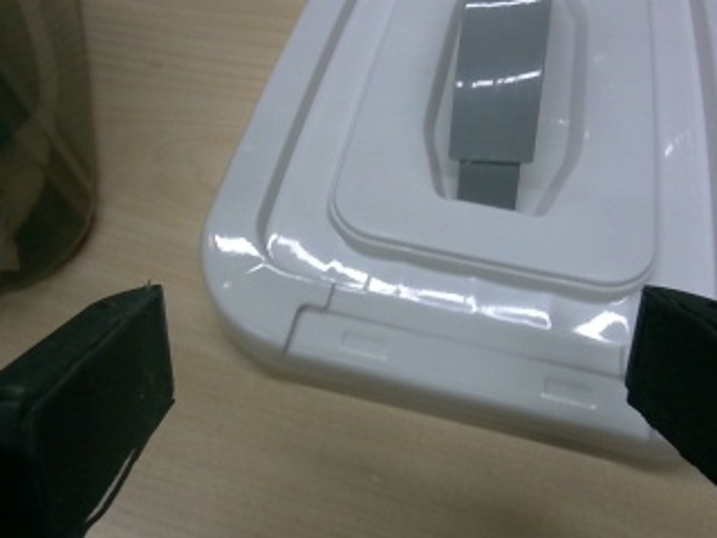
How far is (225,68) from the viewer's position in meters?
0.199

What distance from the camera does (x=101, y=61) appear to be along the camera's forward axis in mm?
205

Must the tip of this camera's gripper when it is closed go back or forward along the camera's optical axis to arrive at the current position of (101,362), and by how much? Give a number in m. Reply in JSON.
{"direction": "back", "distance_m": 0.048}

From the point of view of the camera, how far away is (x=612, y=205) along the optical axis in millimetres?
147

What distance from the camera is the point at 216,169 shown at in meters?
0.173

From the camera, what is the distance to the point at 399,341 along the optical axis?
0.425 feet

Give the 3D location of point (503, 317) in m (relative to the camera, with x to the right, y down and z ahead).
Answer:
(0.040, 0.013, 0.135)

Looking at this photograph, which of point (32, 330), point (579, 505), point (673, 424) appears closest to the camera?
point (673, 424)

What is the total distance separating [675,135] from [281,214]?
13.5 cm

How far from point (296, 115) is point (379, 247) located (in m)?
0.059

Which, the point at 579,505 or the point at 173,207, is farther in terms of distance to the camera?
the point at 173,207

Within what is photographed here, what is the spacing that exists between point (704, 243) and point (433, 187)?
81 mm

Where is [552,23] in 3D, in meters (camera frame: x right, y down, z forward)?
(0.079, -0.100, 0.198)

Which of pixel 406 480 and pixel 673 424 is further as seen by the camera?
pixel 406 480

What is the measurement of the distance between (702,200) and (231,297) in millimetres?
146

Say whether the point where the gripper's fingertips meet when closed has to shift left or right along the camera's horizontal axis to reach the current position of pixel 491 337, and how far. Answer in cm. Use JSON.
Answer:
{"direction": "right", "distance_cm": 2.8}

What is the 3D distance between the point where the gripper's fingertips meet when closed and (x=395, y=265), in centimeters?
3.3

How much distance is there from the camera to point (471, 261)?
139 mm

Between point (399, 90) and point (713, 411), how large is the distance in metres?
0.143

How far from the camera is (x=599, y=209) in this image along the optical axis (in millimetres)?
146

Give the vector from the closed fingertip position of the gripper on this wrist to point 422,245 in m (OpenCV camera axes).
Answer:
(0.010, -0.013, 0.028)

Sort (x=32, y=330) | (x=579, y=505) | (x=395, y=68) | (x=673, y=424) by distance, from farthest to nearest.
(x=395, y=68), (x=32, y=330), (x=579, y=505), (x=673, y=424)

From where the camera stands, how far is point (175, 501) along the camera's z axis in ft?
0.401

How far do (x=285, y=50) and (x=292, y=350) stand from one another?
4.67 inches

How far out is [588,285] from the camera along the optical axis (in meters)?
0.135

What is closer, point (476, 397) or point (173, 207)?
point (476, 397)

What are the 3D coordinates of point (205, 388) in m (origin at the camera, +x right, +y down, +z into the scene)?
(-0.043, 0.034, 0.136)
